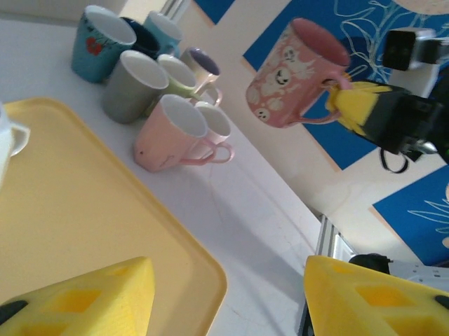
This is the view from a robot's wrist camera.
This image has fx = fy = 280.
The hand-frame displacement from the fingertips to the pink mug at [299, 69] is 8.1 cm right, 3.7 cm up and 26.2 cm forward.
The gripper's remaining advance to be level with the yellow tray at [70, 231] is 18.0 cm.
I need to move sideways to line up with the yellow tray at [70, 231], and the move is 18.0 cm left.
